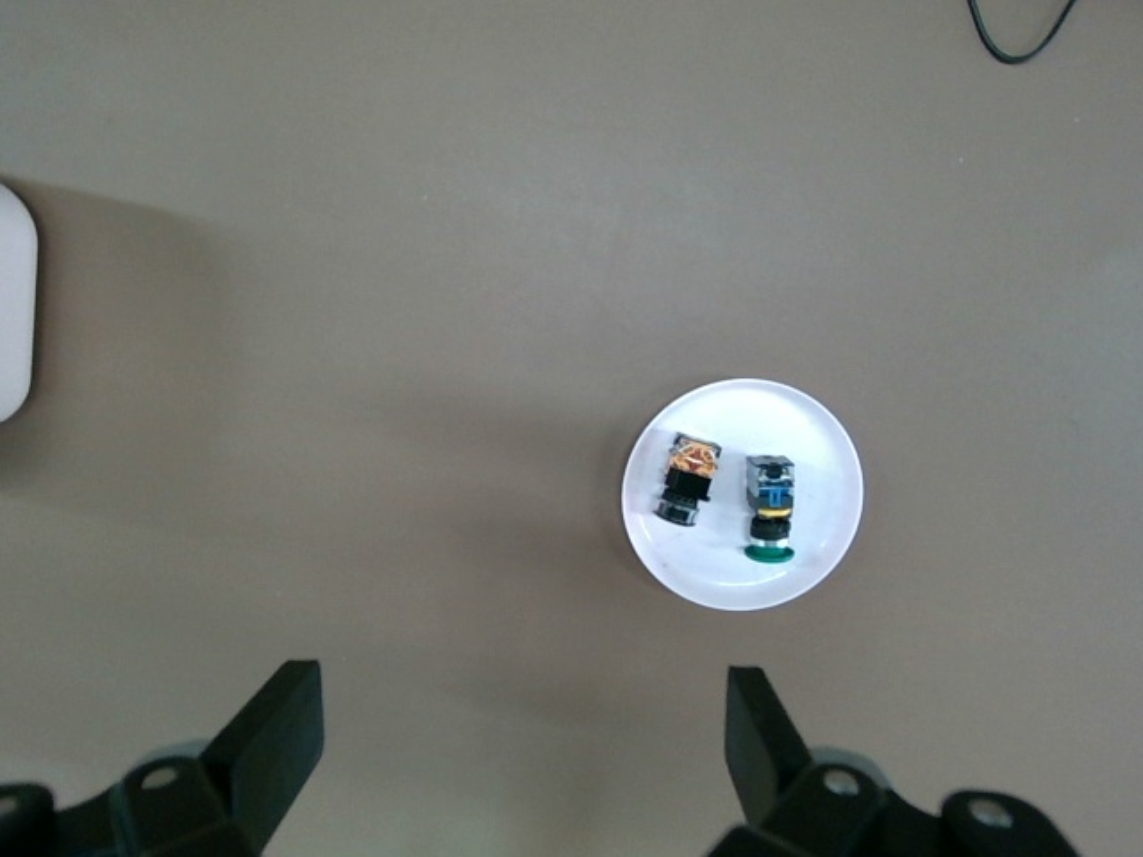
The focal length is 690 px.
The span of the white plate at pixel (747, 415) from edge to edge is 18.6 cm.
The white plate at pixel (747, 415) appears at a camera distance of 53.9 cm.
